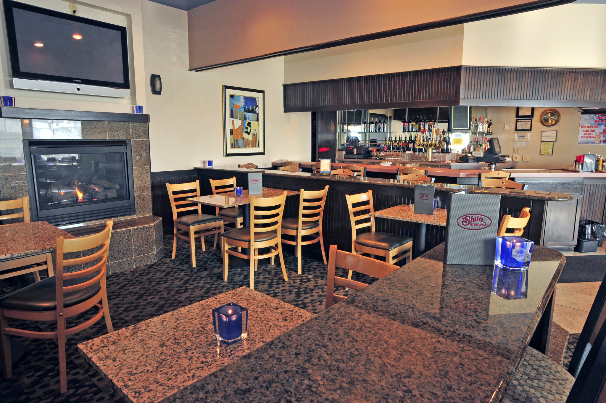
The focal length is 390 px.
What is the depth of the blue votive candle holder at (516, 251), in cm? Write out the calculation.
Edges: (495, 252), (531, 252)
Actual size ≈ 11.9 cm
Apparent size = 531 - 495 = 36 px
Depth = focal length * actual size / apparent size = 390 * 11.9 / 36 = 128.9 cm
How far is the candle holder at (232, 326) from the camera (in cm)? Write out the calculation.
Edges: (230, 302), (230, 344)
Actual size ≈ 12.7 cm
Apparent size = 344 - 302 = 42 px
Depth = focal length * actual size / apparent size = 390 * 12.7 / 42 = 117.9 cm
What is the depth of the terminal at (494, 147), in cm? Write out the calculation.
Edges: (494, 137), (494, 155)
Actual size ≈ 34.2 cm
Apparent size = 155 - 137 = 18 px
Depth = focal length * actual size / apparent size = 390 * 34.2 / 18 = 741.0 cm
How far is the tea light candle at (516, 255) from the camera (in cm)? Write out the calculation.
Edges: (495, 253), (531, 253)
Actual size ≈ 11.8 cm
Apparent size = 531 - 495 = 36 px
Depth = focal length * actual size / apparent size = 390 * 11.8 / 36 = 127.8 cm
